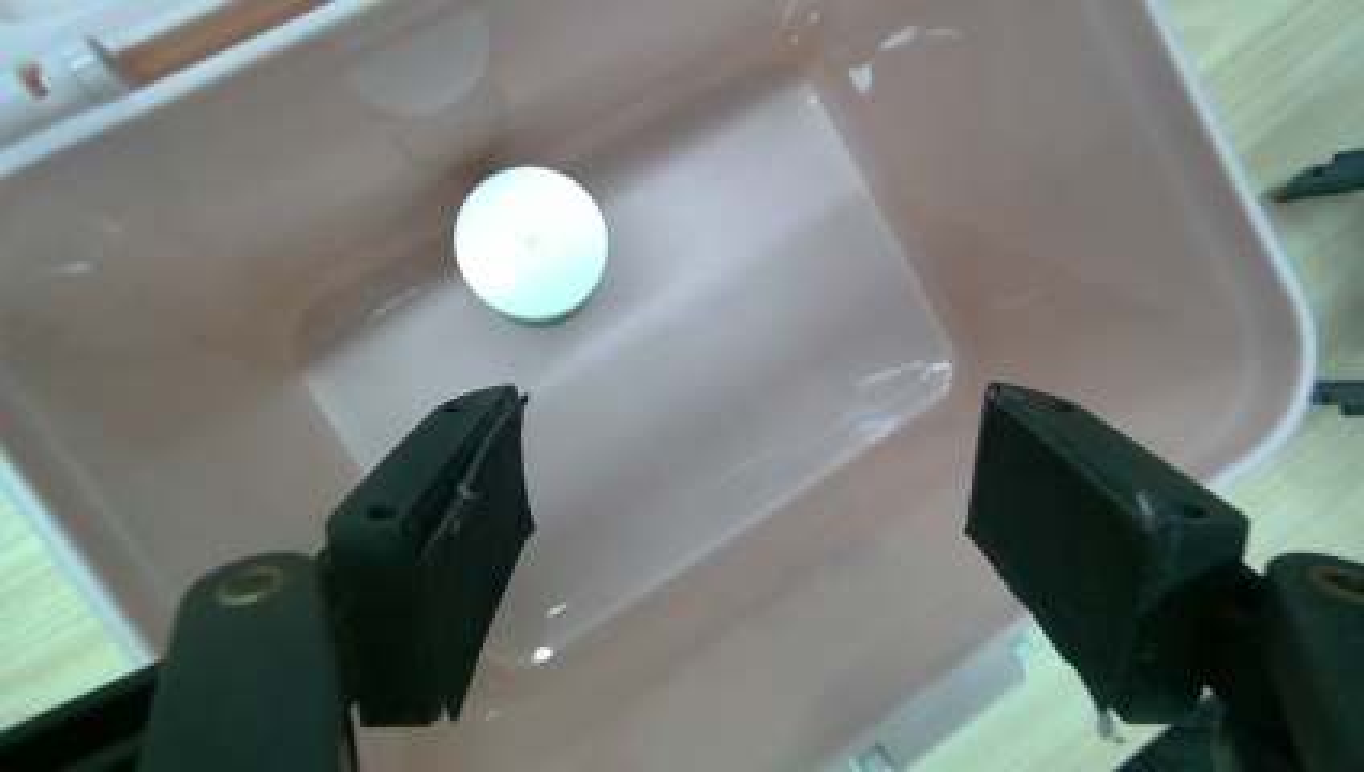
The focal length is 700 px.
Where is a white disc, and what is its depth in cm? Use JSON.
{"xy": [532, 246], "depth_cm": 18.1}
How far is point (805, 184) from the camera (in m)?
0.25
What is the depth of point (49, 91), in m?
0.10
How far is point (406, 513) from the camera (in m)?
0.07
